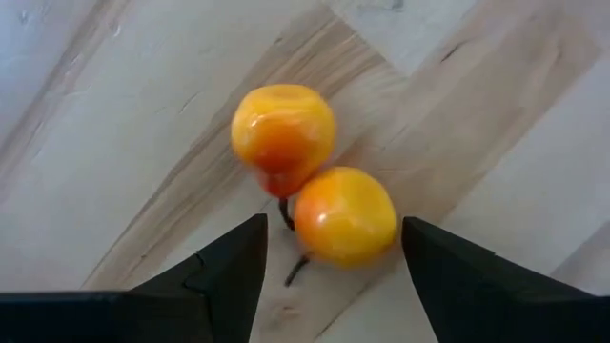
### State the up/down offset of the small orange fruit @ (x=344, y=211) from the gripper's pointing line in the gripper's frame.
1.7 cm up

